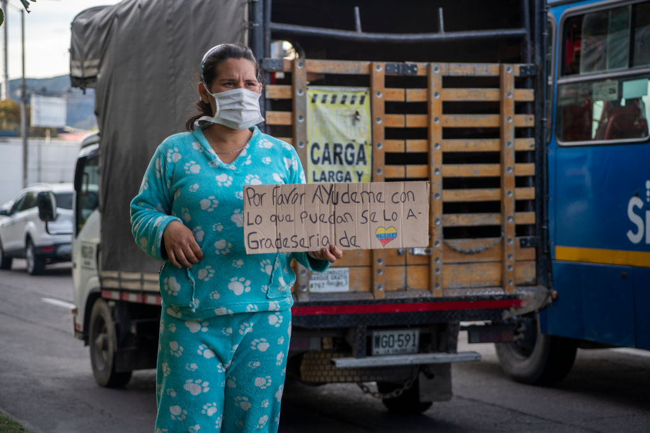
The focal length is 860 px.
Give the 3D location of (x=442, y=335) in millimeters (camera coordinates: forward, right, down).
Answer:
(5848, 795, 806)

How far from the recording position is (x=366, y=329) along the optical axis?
18.5 ft

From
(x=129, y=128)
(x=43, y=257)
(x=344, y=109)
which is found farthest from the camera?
(x=43, y=257)

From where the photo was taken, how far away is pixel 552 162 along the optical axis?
24.8ft

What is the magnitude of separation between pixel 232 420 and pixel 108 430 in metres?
3.62

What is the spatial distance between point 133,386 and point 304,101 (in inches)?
150

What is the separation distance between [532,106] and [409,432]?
2445 mm

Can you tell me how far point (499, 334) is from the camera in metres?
6.00

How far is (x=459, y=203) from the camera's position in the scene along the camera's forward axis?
682 centimetres

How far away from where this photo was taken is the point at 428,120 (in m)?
5.71

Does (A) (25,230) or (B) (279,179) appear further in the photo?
(A) (25,230)

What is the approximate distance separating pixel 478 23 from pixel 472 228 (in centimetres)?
173

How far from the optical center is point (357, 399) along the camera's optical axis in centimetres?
730

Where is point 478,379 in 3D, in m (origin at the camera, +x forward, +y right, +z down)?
(8.17, 1.45, 1.55)

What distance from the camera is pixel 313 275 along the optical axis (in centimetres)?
552

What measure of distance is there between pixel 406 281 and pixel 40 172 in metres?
41.3

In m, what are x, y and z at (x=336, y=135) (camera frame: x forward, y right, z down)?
(5.55, 0.07, -0.52)

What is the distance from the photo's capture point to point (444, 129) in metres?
6.39

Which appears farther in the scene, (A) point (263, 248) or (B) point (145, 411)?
(B) point (145, 411)

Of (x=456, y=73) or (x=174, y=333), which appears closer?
(x=174, y=333)

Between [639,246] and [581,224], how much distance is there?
67 centimetres

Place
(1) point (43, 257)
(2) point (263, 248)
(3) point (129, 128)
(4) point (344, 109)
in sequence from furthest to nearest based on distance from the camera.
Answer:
1. (1) point (43, 257)
2. (3) point (129, 128)
3. (4) point (344, 109)
4. (2) point (263, 248)

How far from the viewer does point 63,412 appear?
6742mm
